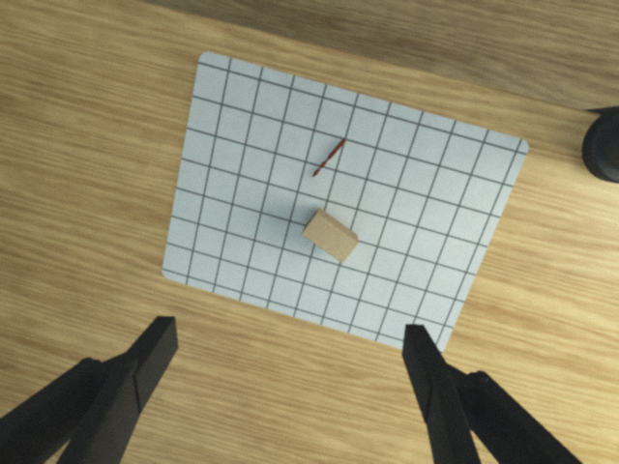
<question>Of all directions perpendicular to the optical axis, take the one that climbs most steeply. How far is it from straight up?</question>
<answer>75 deg</answer>
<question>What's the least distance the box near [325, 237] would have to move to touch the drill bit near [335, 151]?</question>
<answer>40 mm</answer>
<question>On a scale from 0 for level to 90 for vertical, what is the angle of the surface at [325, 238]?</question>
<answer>0 deg</answer>
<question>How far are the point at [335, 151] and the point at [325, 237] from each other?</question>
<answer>109 mm</answer>
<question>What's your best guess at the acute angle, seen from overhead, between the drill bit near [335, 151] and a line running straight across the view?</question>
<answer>49 deg</answer>
